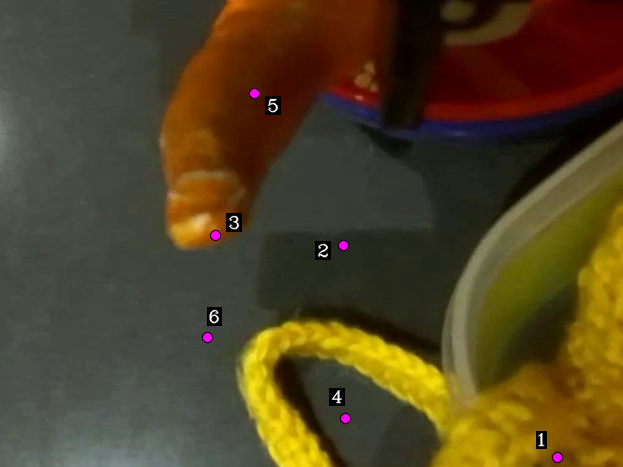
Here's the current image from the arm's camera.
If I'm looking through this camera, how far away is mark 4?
23.2 centimeters.

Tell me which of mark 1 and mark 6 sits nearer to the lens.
Mark 1.

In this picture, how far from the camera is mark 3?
12.3 centimeters.

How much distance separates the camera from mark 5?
13.8 centimeters.

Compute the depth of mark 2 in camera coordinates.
25.0 centimeters.

